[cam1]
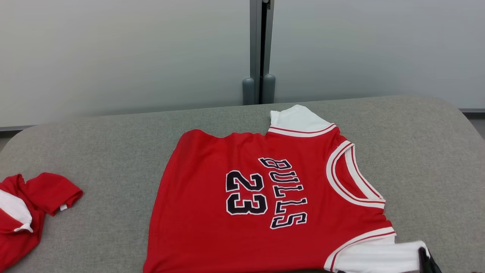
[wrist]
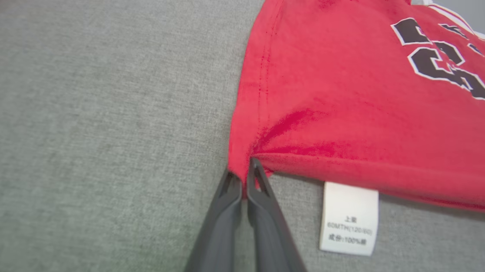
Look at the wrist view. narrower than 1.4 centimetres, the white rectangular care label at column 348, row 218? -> no
